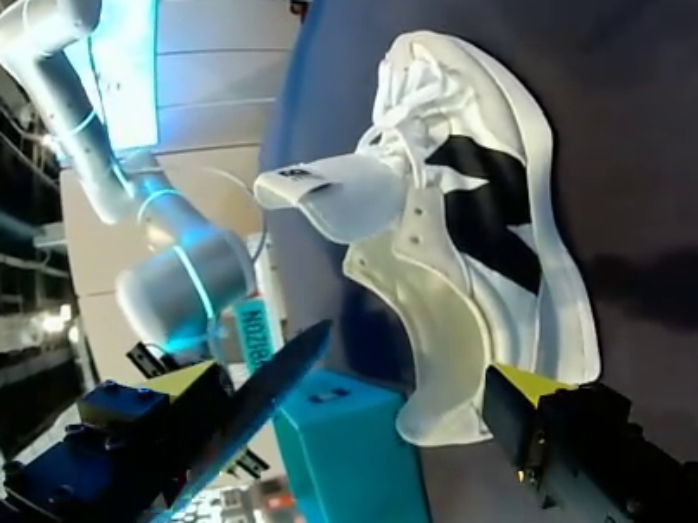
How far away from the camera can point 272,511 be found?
3.413m

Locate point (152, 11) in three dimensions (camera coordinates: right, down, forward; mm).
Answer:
(-1075, -1319, 1412)

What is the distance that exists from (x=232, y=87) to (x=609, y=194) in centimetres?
257.4

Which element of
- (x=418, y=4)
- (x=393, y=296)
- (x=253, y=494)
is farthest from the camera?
(x=253, y=494)

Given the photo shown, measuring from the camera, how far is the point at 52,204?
4843 millimetres

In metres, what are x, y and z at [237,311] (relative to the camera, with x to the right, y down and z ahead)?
(-0.553, 0.255, 1.754)

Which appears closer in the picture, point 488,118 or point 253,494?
point 488,118

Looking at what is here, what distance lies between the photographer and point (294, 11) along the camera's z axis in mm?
2407

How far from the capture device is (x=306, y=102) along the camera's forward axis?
23.96 inches

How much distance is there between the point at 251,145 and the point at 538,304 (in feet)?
7.600

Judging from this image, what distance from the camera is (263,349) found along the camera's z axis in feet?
5.780

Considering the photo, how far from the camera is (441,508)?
1.277 ft

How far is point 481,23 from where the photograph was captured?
0.220 meters

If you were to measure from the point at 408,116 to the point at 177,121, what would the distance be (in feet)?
7.481

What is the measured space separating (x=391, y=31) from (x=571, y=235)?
0.280 meters

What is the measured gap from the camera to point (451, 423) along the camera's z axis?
0.167 metres

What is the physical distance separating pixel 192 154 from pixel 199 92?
1.597 ft

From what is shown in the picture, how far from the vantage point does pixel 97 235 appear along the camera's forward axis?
6.154 feet

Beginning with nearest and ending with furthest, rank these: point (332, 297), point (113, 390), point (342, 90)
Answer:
point (113, 390), point (342, 90), point (332, 297)

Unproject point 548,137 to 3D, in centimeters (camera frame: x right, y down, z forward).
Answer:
(12.1, -7.3, 18.8)

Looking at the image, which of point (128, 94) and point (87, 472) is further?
point (128, 94)

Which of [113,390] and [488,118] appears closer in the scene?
[113,390]

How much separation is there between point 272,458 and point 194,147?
228.5 centimetres
